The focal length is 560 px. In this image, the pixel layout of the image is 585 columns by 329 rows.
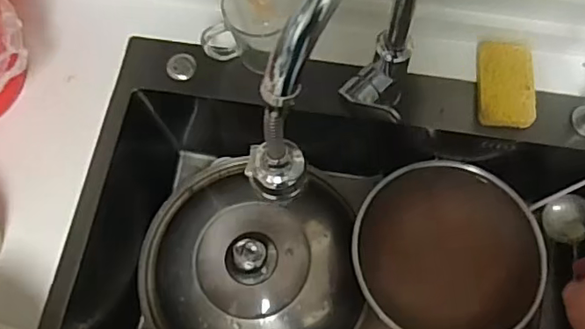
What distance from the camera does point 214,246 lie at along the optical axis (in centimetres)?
81.0

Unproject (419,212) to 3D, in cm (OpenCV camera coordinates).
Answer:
(20.5, 7.7, 88.9)

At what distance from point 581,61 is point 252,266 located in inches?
20.17

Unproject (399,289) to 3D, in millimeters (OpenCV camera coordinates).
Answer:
(170, 194, 879)

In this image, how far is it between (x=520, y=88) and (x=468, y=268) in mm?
320

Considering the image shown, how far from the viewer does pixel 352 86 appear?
0.621 m

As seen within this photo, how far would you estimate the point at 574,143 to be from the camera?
0.725 metres

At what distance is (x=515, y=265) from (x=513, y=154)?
0.557 ft

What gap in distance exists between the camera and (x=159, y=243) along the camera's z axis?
83.7cm

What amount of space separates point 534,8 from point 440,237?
375mm

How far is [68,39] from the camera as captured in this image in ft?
2.494

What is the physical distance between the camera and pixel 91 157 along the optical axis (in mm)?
711

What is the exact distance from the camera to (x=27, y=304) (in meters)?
0.656

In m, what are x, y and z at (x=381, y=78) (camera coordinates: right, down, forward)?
(0.101, -0.097, 0.619)

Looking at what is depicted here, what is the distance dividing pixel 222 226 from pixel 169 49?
257 mm

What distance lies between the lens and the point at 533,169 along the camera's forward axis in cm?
83.9

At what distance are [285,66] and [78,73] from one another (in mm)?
492

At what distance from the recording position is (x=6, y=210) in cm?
71.1
